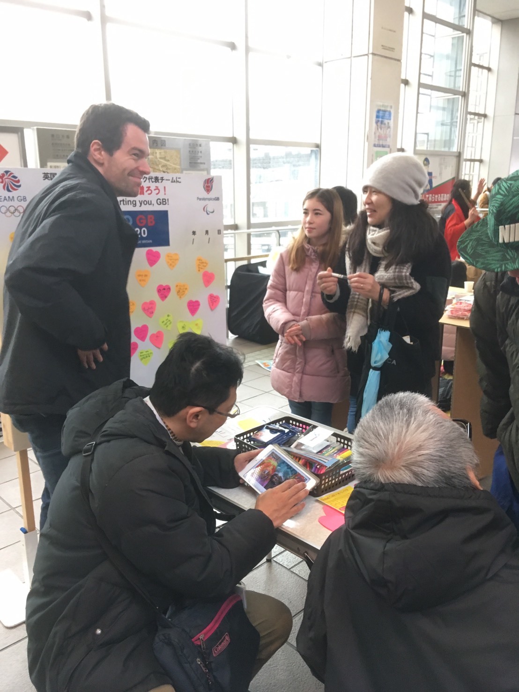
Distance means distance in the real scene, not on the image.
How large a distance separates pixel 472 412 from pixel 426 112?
591cm

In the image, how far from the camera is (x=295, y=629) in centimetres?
187

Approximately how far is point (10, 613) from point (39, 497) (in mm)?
787

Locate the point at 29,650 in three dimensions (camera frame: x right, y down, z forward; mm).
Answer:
(-490, 650, 1132)

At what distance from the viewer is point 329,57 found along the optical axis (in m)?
5.86

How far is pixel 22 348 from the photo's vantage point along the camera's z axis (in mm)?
1616

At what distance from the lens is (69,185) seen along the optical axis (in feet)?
5.26

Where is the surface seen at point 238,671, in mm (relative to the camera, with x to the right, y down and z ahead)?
(-46, 705, 1148)

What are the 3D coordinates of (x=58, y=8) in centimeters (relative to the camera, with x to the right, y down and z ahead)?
(-152, -254, 400)

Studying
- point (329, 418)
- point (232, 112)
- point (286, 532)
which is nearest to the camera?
point (286, 532)

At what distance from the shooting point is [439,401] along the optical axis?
3.22 metres

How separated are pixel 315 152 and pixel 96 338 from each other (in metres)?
5.30

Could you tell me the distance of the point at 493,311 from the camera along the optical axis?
1.42 m

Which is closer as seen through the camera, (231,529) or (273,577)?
(231,529)

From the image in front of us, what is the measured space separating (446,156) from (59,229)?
7691 mm

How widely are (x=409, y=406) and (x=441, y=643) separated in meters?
0.41

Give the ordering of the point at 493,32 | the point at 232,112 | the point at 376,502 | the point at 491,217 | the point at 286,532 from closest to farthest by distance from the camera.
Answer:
the point at 376,502
the point at 491,217
the point at 286,532
the point at 232,112
the point at 493,32

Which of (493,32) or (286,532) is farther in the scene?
(493,32)

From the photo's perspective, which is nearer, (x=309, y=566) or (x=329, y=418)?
(x=309, y=566)

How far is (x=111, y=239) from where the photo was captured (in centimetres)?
167

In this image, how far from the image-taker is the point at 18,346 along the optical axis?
162cm

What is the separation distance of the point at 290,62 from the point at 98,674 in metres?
6.02

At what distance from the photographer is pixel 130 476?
1.07 meters
